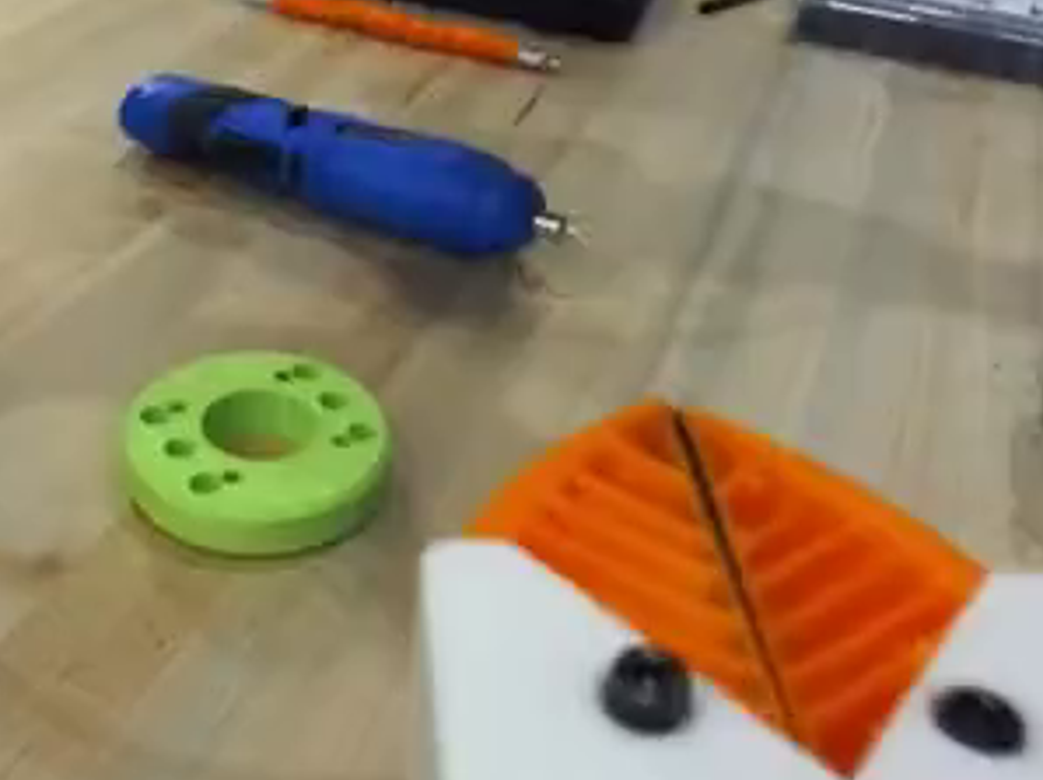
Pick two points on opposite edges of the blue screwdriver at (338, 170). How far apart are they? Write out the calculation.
True size ≈ 4.6 cm
Opposite edges: (325, 218), (353, 116)
Apparent size = sqrt((353 - 325)^2 + (218 - 116)^2) = 106 px
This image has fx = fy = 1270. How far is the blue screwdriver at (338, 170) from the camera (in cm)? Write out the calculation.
Depth = focal length * true size / apparent size = 1270 * 4.6 / 106 = 55.1 cm
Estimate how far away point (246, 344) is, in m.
0.491
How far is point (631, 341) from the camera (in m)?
0.514
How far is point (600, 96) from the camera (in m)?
0.714
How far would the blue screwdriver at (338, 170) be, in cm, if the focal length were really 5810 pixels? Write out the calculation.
Depth = focal length * true size / apparent size = 5810 * 4.6 / 106 = 252.1 cm
